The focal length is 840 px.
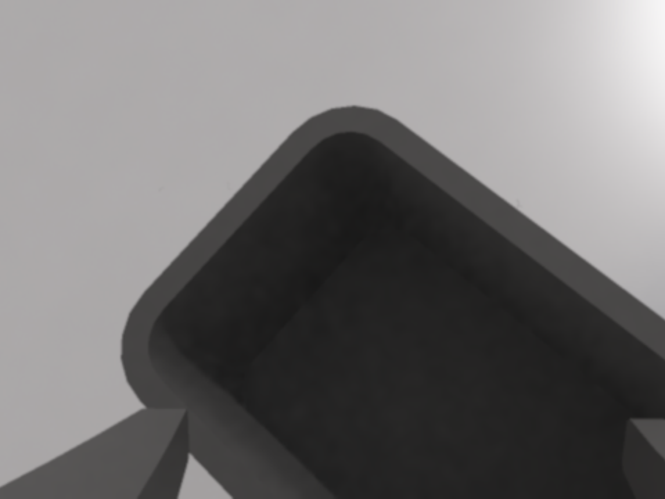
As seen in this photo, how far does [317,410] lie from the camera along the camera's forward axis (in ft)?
0.70

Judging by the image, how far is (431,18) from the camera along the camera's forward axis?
9.63 inches

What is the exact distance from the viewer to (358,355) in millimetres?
216

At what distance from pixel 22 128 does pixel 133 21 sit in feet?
0.16

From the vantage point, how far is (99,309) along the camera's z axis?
0.781 feet

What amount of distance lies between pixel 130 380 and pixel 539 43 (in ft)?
0.48

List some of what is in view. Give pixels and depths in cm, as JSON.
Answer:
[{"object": "bin", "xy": [408, 337], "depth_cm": 21.5}]

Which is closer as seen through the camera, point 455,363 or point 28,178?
point 455,363

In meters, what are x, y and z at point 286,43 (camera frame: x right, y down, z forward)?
(-0.014, -0.062, 0.252)

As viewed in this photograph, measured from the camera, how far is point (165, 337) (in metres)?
0.17

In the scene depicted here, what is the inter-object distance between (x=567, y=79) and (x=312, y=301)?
0.304 ft

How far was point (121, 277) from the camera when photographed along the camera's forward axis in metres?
0.24

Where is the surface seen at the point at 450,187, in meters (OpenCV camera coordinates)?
(0.023, -0.012, 0.160)

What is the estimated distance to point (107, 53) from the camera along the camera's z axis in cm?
26.4

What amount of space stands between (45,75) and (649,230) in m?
0.19

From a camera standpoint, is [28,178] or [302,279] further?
[28,178]

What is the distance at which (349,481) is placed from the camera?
0.680ft
